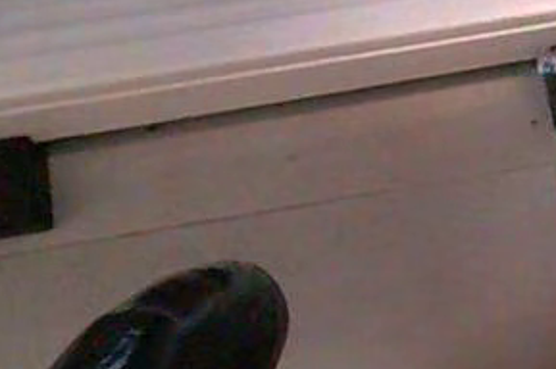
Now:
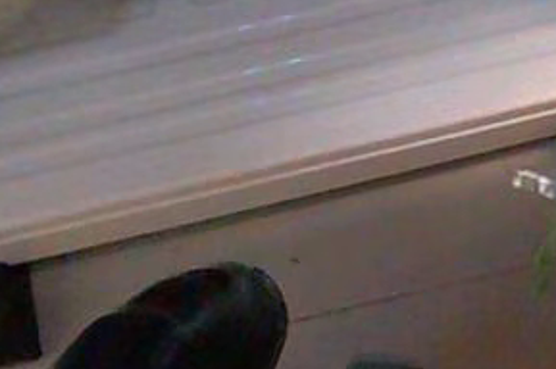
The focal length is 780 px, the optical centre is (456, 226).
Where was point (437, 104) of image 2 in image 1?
[425, 17]
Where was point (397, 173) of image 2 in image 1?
[386, 85]
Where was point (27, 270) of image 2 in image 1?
[46, 149]
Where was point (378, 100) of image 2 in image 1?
[373, 11]
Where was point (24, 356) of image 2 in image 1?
[36, 228]
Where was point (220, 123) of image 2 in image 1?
[233, 22]
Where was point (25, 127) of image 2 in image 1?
[64, 9]
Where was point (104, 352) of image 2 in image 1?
on the gripper
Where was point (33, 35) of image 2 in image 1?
out of view
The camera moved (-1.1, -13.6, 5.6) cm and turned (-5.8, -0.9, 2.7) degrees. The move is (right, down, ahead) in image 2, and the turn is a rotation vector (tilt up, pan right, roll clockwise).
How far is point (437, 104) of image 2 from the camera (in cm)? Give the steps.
Same point in image 1: (425, 17)
Lens distortion: small
Corrected for the turn = (425, 17) rotated by (5.8, 0.9, -2.7) degrees = (424, -69)
Shift in y = -69 - 104 = -173 px
Pixels from centre = -69 - 226 = -295 px
Depth = (focal length * move down - pixels from centre * move ahead) / shift = (780 * (-13.6) - (-295) * 5.6) / (-173) = (-10608 - (-1652)) / (-173) = -8956 / (-173) = 51.8 cm
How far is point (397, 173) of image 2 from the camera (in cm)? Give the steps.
Same point in image 1: (386, 85)
Lens distortion: small
Corrected for the turn = (386, 85) rotated by (5.8, 0.9, -2.7) degrees = (388, 5)
Shift in y = 5 - 173 = -168 px
Pixels from centre = 5 - 226 = -221 px
Depth = (focal length * move down - pixels from centre * move ahead) / shift = (780 * (-13.6) - (-221) * 5.6) / (-168) = (-10608 - (-1237.6)) / (-168) = -9370.4 / (-168) = 55.8 cm
